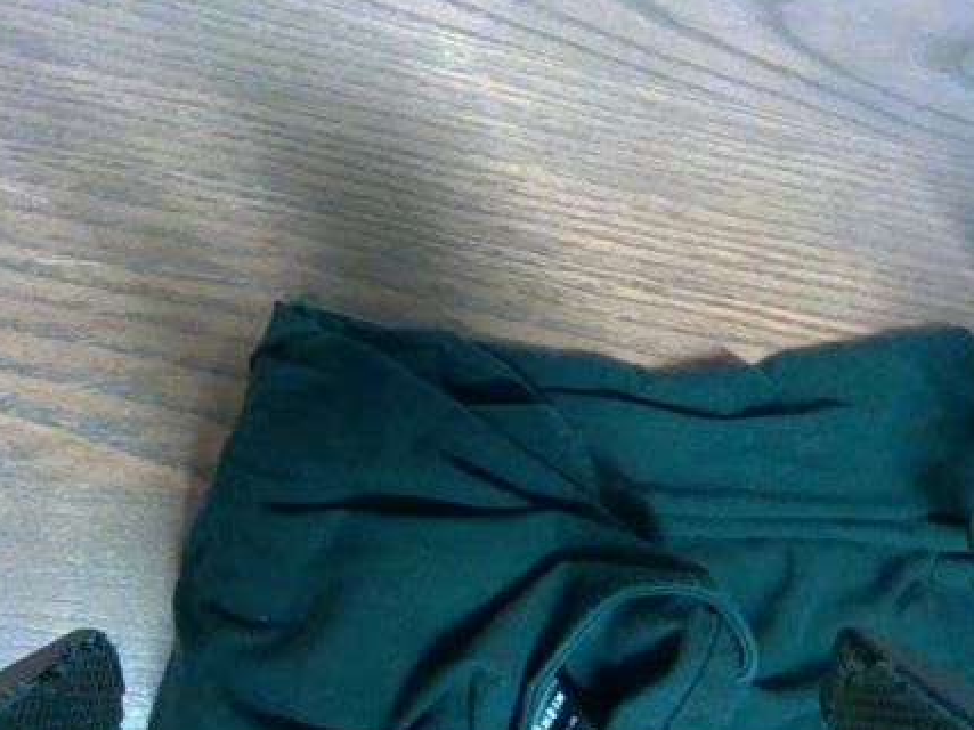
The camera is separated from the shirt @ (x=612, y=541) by 23.9 centimeters.
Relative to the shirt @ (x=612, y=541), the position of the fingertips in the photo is lower.
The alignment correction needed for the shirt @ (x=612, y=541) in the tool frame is 5.0 centimeters to the right and 7.2 centimeters down.
